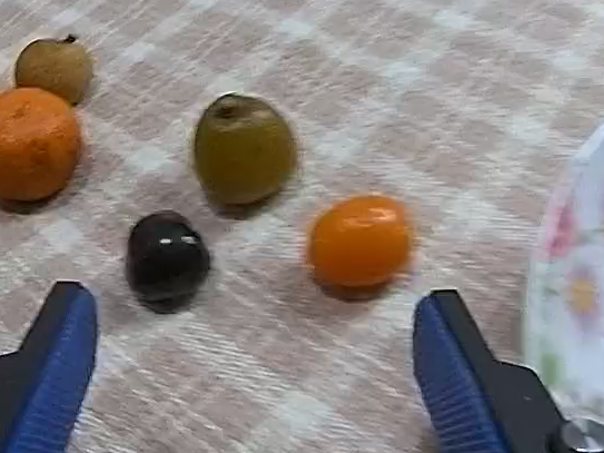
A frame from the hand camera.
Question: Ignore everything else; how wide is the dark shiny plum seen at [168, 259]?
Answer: 0.025 meters.

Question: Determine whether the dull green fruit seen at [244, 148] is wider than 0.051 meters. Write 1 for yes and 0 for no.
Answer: 0

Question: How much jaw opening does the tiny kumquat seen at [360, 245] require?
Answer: 0.027 meters.

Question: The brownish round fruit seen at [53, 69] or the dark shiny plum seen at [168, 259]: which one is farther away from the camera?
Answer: The brownish round fruit.

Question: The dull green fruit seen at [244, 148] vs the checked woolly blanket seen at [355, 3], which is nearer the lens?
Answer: The dull green fruit.

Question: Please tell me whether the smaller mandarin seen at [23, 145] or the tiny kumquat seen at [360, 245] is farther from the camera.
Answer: The smaller mandarin.

